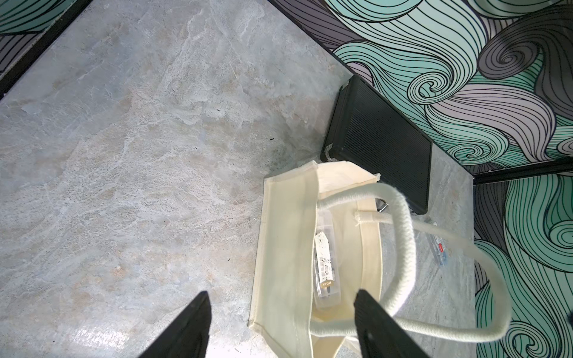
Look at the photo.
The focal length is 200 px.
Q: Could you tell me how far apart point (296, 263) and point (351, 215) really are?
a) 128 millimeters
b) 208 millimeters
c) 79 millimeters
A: a)
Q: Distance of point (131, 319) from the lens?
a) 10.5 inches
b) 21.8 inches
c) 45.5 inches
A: a)
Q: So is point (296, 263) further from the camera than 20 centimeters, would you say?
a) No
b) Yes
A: b)
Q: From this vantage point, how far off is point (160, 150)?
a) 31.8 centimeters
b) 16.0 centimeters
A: a)
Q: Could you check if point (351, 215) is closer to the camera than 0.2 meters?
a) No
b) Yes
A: a)
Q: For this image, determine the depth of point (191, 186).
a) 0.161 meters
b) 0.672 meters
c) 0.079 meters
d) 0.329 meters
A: d)
